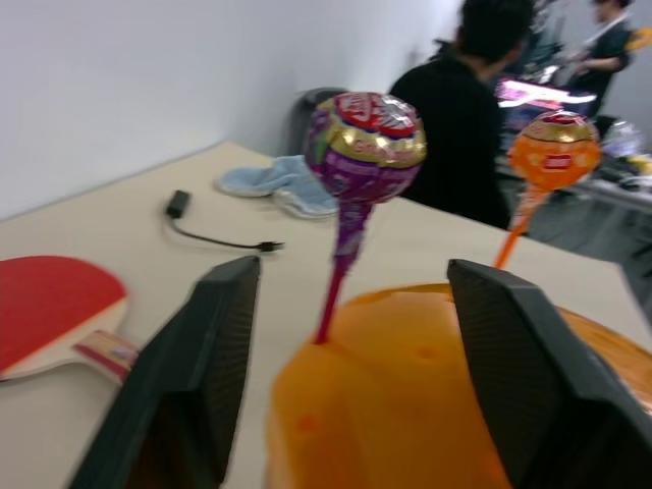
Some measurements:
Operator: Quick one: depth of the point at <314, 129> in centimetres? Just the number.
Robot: 17.2
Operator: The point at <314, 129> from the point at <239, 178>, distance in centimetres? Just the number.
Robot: 53.6
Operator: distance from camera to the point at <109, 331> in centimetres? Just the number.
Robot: 34.0
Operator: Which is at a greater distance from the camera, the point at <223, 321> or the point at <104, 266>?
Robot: point at <104, 266>
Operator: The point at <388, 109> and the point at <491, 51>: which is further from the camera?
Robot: point at <491, 51>
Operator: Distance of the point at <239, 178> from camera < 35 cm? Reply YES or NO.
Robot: NO.
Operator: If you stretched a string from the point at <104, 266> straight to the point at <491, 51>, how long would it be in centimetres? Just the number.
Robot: 91.3
